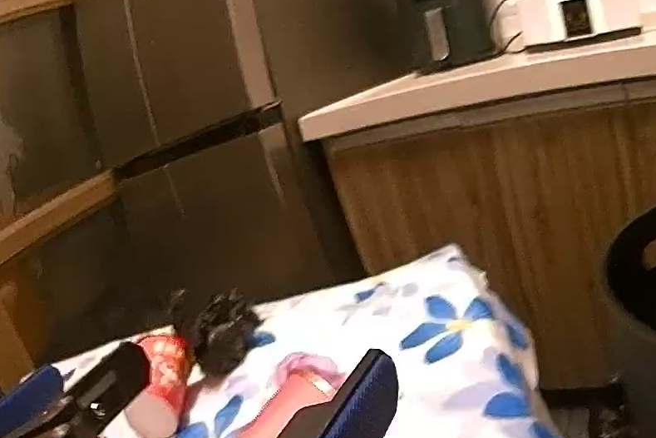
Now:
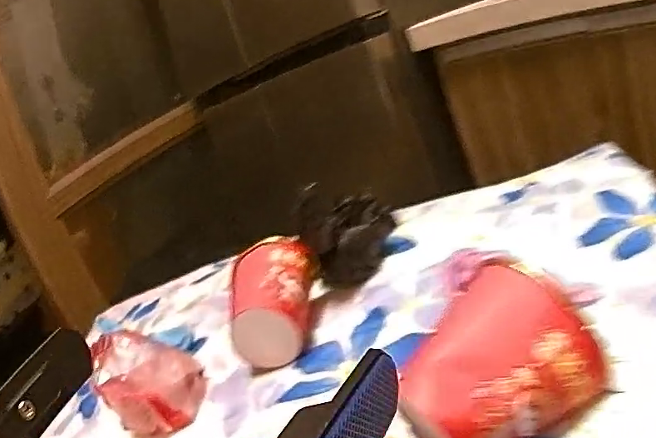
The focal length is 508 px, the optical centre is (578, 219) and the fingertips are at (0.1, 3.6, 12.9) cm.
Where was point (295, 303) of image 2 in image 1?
[172, 389]
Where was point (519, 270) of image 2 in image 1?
[314, 379]
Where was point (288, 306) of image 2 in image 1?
[165, 391]
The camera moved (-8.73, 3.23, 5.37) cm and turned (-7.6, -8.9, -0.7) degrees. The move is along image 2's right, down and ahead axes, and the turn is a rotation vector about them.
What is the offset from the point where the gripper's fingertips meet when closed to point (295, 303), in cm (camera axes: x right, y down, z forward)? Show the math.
Match in image 1: (172, 389)
Lens distortion: too large to triangulate
Estimated depth ≈ 30.2 cm
Right of the camera ≈ -19.1 cm
Down from the camera ≈ 5.7 cm
From the fingertips = (right, down, depth) − fingertips = (-19.1, 5.7, 30.2) − (0.1, 3.6, 12.9) = (-19.2, 2.1, 17.3) cm
Would closing now pinch that exact spot? no
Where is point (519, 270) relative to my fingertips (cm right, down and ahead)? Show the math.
Match in image 1: (314, 379)
Lens distortion: too large to triangulate
Estimated depth ≈ 23.5 cm
Right of the camera = (x − centre x) × depth / focal length = (519 − 578) × 23.5 / 508 = -2.7 cm
Down from the camera = (y − centre y) × depth / focal length = (270 − 219) × 23.5 / 508 = 2.4 cm
From the fingertips = (right, down, depth) − fingertips = (-2.7, 2.4, 23.5) − (0.1, 3.6, 12.9) = (-2.8, -1.2, 10.6) cm
Would closing now pinch that exact spot? no
